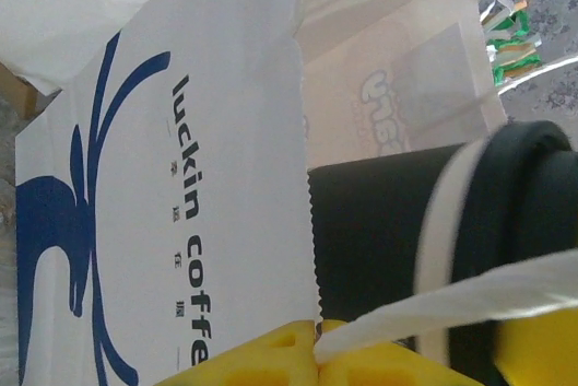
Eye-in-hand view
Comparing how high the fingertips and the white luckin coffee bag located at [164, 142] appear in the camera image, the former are lower.
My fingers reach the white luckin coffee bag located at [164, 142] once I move 2.3 inches to the left, 0.7 inches up and 3.3 inches forward.
